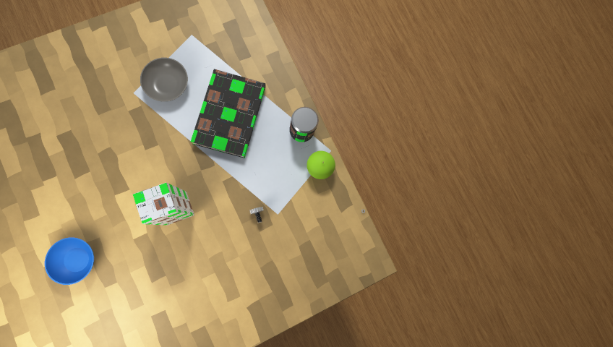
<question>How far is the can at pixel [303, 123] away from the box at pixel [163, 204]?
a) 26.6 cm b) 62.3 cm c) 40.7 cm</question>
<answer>c)</answer>
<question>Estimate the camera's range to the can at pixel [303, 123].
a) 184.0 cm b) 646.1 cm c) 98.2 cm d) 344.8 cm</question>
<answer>c)</answer>
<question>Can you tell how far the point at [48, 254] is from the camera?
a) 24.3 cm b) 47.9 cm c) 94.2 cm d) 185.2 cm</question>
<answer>c)</answer>
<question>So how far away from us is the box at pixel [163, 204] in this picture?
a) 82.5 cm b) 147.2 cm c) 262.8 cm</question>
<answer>a)</answer>
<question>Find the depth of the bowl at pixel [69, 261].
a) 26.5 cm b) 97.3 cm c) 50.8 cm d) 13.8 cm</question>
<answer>b)</answer>
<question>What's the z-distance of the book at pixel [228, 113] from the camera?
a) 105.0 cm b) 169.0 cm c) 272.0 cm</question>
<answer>a)</answer>
